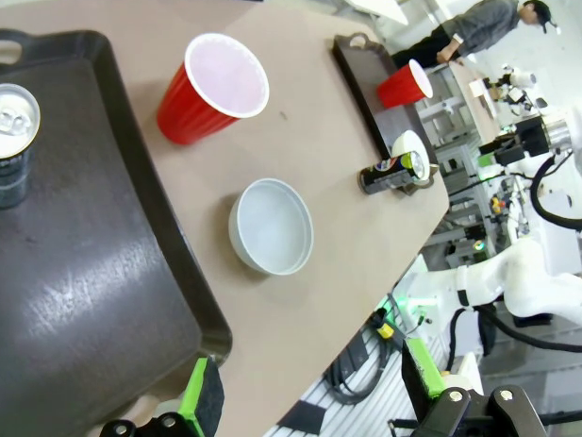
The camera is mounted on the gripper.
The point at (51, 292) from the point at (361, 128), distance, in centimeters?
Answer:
From the point at (51, 292) to the point at (361, 128) it is 62.8 cm.
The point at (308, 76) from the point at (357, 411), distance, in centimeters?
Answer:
From the point at (308, 76) to the point at (357, 411) it is 82.5 cm.
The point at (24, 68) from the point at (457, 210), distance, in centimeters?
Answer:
From the point at (24, 68) to the point at (457, 210) it is 247.3 cm.
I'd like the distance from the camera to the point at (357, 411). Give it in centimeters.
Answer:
The distance between the lens and the point at (357, 411) is 81.1 cm.
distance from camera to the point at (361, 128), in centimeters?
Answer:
The point at (361, 128) has a depth from the camera of 69.4 cm.
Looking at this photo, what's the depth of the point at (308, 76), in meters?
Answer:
The z-distance from the camera to the point at (308, 76) is 0.602 m.
